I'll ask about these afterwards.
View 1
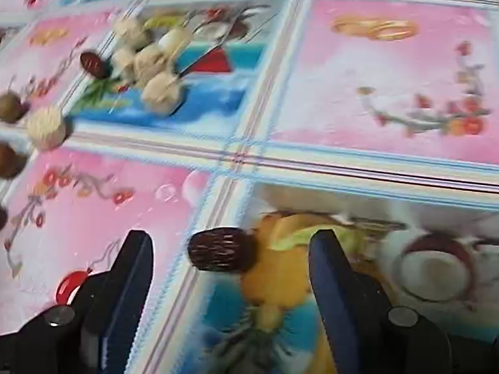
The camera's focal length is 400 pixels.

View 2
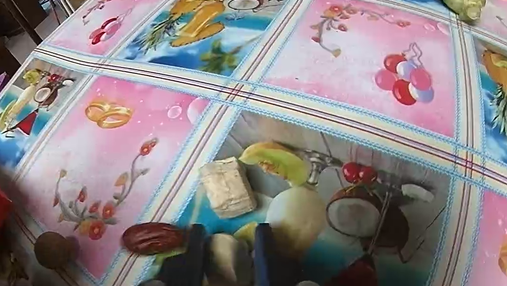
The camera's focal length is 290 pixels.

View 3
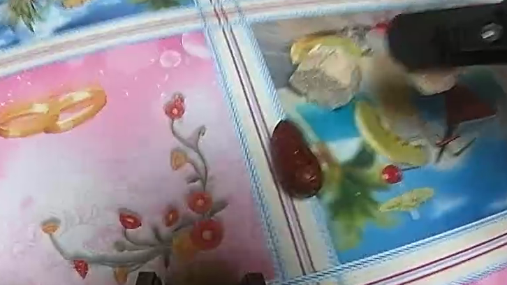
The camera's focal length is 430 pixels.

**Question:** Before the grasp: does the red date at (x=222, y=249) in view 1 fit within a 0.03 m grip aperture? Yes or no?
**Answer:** Yes.

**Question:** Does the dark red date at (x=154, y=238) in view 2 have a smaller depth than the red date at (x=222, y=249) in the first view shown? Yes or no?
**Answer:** Yes.

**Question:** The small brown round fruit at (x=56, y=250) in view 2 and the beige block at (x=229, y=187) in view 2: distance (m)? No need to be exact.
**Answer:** About 0.11 m.

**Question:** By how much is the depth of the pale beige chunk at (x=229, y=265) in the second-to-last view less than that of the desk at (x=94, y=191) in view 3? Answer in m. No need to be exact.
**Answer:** 0.05 m.

